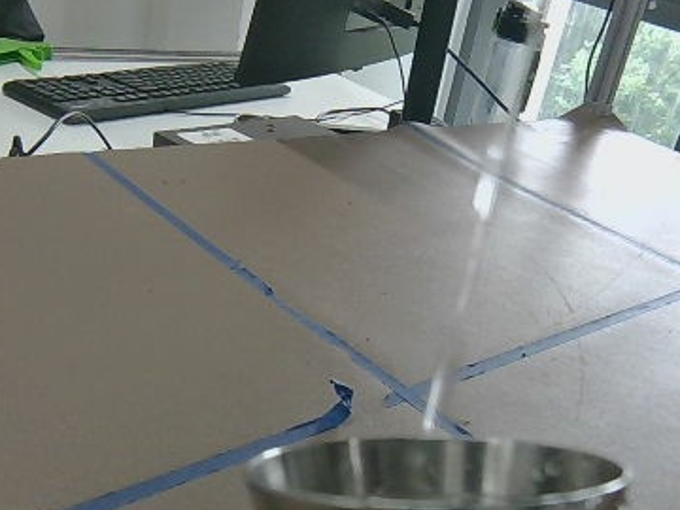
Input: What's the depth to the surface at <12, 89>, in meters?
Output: 1.176
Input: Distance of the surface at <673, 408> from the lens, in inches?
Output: 21.9
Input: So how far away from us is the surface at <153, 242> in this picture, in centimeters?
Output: 63.1
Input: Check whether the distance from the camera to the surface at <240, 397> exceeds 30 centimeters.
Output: yes
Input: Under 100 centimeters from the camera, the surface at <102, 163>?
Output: yes
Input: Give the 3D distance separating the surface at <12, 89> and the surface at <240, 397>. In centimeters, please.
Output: 84.8
